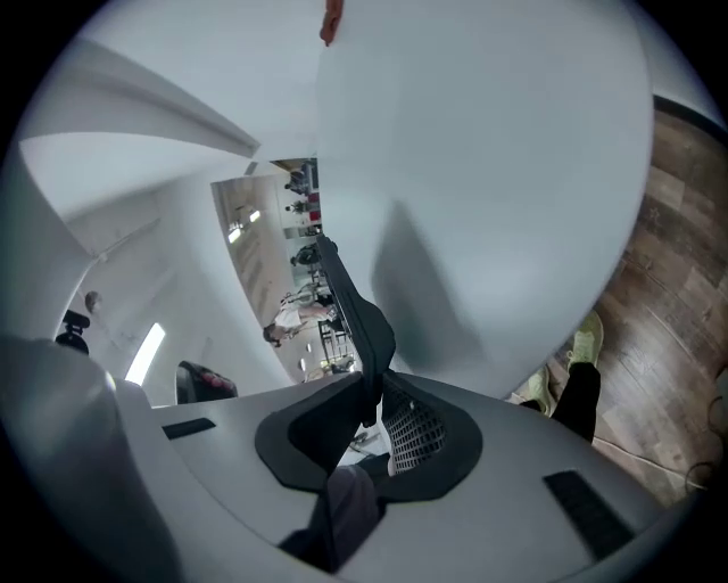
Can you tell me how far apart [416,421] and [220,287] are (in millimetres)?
2889

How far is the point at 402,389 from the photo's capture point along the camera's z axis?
0.264ft

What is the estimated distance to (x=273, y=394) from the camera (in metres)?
0.07

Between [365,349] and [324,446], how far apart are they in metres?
0.06

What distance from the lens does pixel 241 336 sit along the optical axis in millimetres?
2607

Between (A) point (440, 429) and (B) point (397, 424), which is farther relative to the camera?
(B) point (397, 424)

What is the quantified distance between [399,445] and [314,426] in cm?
5.9

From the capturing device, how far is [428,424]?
0.06 meters

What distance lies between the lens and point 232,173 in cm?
145.3

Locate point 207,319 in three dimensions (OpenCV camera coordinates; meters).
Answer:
(-2.543, 0.494, 2.151)

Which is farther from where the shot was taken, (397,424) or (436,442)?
(397,424)

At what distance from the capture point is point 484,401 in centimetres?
6.0

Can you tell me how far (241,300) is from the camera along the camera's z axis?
2279 millimetres

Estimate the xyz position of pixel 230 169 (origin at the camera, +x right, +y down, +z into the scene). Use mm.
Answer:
(-1495, -1313, 1362)

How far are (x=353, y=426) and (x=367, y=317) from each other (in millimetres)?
72

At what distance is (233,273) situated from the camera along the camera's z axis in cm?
203.0

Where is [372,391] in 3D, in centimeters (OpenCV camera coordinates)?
(0.4, 6.4, 9.7)

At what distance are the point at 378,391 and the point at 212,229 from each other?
2.57 m

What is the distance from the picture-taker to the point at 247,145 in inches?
46.08

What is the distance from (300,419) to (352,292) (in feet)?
0.27
